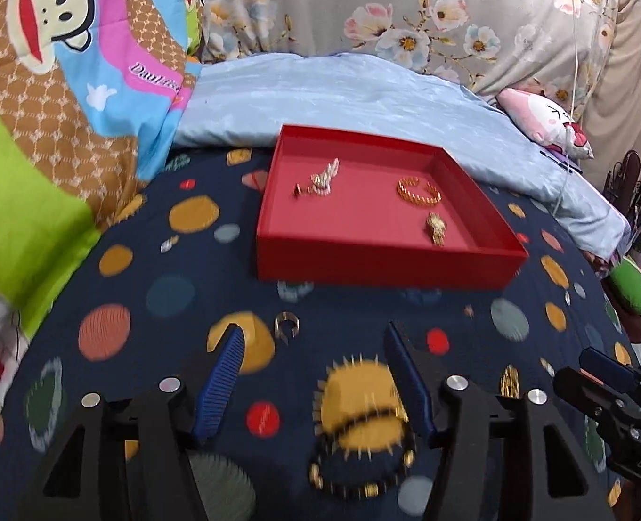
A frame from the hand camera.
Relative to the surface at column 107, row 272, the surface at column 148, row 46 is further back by 7.1 inches.
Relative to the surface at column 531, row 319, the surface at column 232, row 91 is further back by 10.6 inches.
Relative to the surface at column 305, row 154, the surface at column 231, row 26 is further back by 16.4 inches.
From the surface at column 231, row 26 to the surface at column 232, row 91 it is 25.8 inches.
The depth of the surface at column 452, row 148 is 17.3 inches.
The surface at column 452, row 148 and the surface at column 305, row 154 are 10.3 inches apart.
